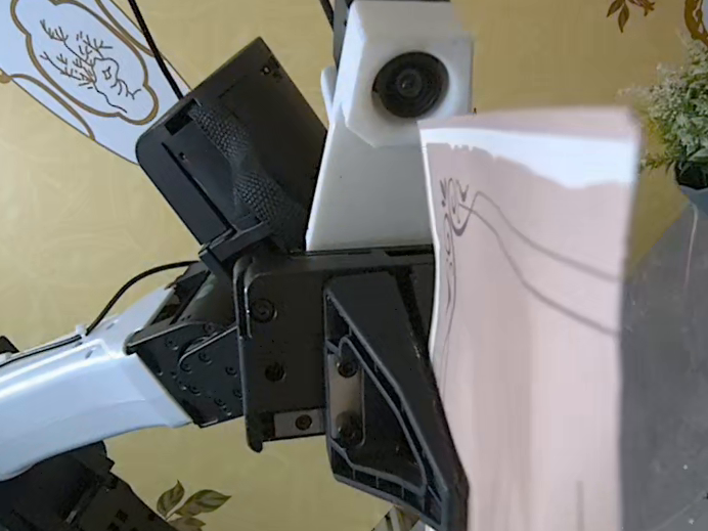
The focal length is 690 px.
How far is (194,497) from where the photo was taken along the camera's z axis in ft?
2.696

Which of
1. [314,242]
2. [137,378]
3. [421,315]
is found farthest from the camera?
[137,378]

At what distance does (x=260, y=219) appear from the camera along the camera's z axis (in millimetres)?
273

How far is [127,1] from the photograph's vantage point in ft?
2.150

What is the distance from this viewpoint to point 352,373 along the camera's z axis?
211 millimetres

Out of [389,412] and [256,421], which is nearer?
[389,412]

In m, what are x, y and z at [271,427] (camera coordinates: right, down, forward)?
(-0.027, 0.052, 0.236)

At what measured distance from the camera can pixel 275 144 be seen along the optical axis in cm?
26.1

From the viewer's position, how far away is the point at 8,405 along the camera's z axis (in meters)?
0.415

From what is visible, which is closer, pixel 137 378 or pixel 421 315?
pixel 421 315

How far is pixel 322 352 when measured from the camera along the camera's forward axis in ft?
0.735

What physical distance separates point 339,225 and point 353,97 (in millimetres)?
39

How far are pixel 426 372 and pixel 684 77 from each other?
44.1 cm

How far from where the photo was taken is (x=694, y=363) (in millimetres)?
586

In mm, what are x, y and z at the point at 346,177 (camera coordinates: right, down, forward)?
(-1, -25, 220)

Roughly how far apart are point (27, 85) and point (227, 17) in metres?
0.203

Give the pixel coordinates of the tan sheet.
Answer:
(542, 388)

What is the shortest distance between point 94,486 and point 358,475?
34.0 cm
